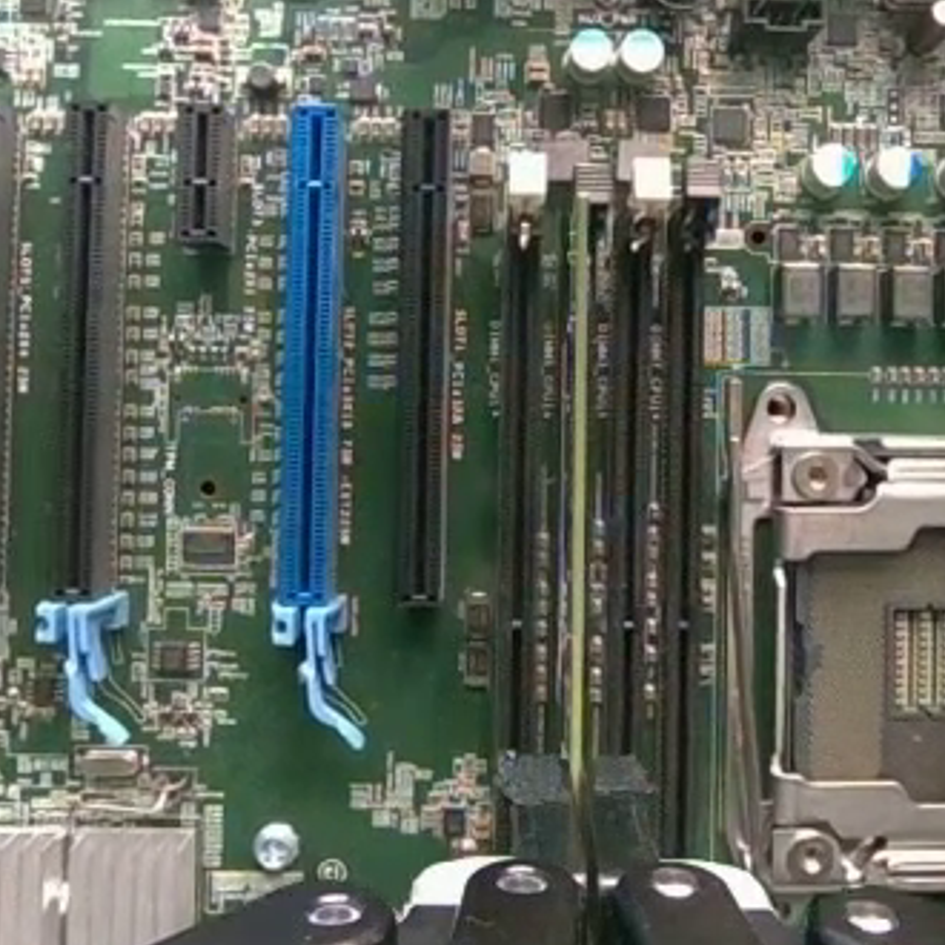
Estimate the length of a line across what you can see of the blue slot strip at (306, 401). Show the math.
True span ≈ 10.8 cm
Edges: (297, 107), (317, 717)
Span in pixels = √((317 − 297)² + (717 − 107)²) = 610 px
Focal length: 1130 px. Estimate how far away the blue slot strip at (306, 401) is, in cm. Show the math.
Distance = focal length × true span ÷ span in pixels = 1130 × 10.8 ÷ 610 = 20.0 cm
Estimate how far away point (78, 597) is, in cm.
20.0
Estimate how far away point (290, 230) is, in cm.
20.5
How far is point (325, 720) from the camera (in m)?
0.194
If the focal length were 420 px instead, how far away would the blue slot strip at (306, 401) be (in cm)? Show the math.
Distance = focal length × true span ÷ span in pixels = 420 × 10.8 ÷ 610 = 7.4 cm
